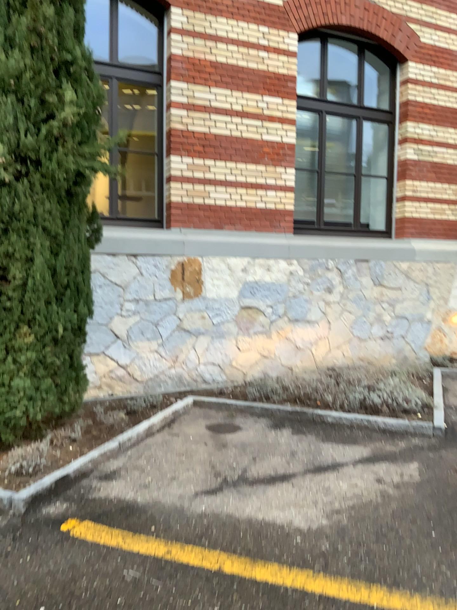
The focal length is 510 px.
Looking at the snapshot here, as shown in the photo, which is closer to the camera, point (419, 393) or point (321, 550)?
point (321, 550)

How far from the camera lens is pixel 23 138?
324 centimetres

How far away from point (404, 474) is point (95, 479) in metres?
2.12

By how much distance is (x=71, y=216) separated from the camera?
352 centimetres

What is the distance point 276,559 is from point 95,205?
2621mm

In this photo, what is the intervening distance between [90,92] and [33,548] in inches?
113

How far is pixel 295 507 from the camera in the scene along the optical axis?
3.08 metres

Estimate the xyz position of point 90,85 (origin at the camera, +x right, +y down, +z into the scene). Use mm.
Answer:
(-965, -1495, 3572)

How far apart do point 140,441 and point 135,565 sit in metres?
1.66

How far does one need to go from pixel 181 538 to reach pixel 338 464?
1.44 m

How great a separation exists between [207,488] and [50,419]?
1.33 meters

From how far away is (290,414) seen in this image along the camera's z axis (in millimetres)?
4809

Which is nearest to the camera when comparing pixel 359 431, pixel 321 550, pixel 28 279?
pixel 321 550

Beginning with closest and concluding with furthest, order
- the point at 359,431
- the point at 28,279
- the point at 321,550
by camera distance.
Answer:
the point at 321,550
the point at 28,279
the point at 359,431

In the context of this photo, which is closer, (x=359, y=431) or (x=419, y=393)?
(x=359, y=431)

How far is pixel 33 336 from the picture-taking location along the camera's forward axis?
11.2ft

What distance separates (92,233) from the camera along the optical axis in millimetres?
3945

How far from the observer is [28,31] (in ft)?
10.4

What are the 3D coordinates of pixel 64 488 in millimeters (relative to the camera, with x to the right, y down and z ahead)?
(-1041, 1211, 3236)

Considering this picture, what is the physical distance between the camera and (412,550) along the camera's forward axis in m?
2.61

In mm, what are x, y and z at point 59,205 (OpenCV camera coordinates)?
(-1131, -628, 3416)

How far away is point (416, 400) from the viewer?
474cm
